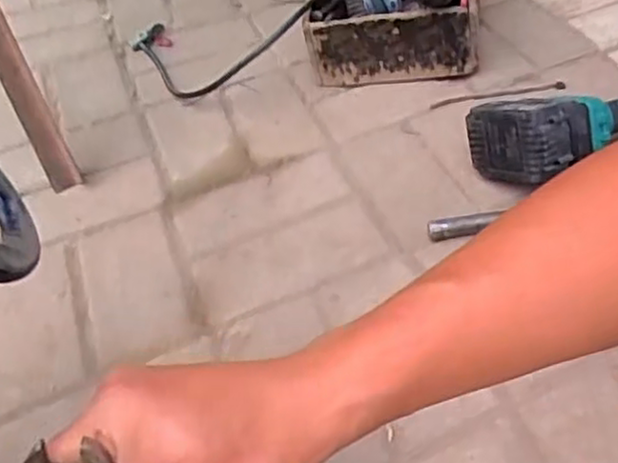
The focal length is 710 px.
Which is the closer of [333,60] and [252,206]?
[252,206]

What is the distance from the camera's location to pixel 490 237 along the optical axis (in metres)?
0.316

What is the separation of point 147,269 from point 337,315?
0.210 metres

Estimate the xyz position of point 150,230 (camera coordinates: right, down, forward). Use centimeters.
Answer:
(-16.4, -0.4, 80.3)

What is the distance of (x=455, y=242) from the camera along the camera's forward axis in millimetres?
710

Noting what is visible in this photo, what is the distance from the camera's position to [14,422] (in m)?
0.640

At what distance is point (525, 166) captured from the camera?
0.696m

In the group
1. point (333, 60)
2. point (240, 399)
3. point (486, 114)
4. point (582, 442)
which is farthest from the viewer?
point (333, 60)

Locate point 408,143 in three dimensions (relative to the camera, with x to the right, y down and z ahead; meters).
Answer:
(0.120, -0.106, 0.838)

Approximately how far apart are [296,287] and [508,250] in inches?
16.54

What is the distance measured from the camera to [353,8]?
2.953ft

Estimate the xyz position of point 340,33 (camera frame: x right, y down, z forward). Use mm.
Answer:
(40, -248, 880)

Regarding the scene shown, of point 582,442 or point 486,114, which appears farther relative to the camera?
point 486,114

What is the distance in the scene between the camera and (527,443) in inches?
22.16

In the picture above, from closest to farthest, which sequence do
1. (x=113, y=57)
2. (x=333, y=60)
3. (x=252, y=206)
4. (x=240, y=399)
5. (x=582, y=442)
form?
(x=240, y=399) < (x=582, y=442) < (x=252, y=206) < (x=333, y=60) < (x=113, y=57)

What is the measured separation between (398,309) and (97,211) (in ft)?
1.939

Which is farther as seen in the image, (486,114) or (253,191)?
(253,191)

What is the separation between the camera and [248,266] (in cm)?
73.6

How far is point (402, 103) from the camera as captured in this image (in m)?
0.889

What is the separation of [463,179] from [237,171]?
263 millimetres

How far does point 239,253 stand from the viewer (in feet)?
2.486

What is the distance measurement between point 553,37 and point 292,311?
0.569m

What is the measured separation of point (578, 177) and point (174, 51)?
2.778 ft
